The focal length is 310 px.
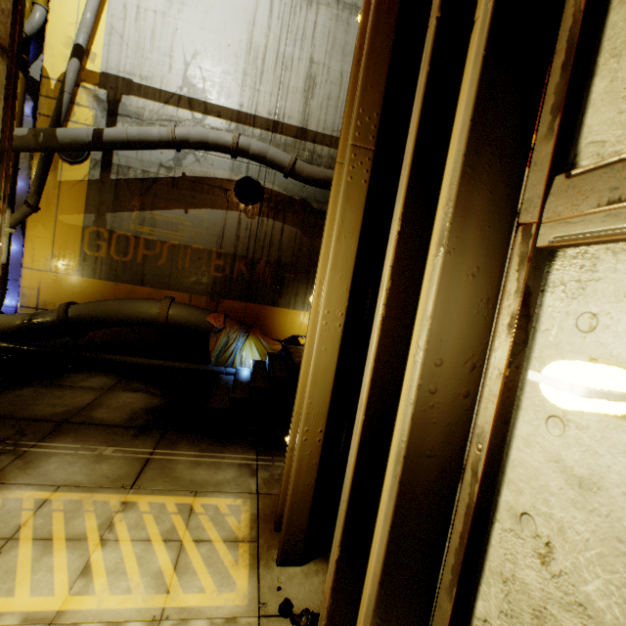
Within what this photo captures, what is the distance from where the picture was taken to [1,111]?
3.13 metres

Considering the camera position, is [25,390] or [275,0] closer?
[25,390]

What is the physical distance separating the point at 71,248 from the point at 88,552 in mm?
8369

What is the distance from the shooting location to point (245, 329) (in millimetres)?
8719

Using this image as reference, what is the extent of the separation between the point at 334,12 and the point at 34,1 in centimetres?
764

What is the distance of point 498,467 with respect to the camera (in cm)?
100

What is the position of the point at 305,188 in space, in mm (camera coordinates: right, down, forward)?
(-225, -3819, 9586)

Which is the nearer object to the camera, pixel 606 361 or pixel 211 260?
pixel 606 361

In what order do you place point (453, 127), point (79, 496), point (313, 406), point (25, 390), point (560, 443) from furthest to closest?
point (25, 390)
point (79, 496)
point (313, 406)
point (453, 127)
point (560, 443)

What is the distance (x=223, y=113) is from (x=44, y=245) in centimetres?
612

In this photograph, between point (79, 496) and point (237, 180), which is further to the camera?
point (237, 180)

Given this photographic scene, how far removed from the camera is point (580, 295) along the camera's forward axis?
836mm

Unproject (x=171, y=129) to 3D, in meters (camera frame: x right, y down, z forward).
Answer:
(-3.44, -4.46, 7.61)

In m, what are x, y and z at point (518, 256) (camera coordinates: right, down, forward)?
(0.64, -0.18, 0.98)

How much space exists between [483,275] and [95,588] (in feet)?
12.0

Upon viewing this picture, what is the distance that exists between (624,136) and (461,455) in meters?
1.08

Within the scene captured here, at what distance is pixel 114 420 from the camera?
17.1 feet

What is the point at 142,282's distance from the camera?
903 cm

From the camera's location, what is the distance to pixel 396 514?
115 centimetres

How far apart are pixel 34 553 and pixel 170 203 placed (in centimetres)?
827

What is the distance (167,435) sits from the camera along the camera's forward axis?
16.5 feet

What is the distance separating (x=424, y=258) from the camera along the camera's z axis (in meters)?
1.52

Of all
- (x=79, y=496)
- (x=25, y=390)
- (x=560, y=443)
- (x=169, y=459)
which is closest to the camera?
(x=560, y=443)
